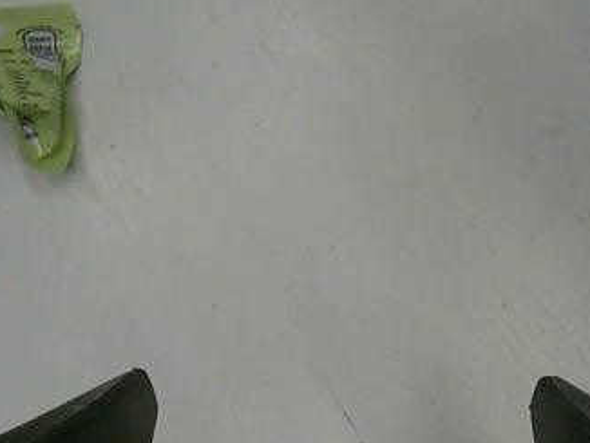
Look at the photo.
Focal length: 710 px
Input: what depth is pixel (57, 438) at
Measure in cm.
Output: Looks like 10.7cm.
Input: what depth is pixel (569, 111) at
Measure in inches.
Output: About 11.9in from the camera.
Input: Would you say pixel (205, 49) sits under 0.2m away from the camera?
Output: No
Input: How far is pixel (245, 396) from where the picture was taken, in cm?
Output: 30.6cm.
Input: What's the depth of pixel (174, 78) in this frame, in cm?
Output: 35.8cm or so.
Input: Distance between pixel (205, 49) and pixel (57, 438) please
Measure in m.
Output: roughly 0.276m
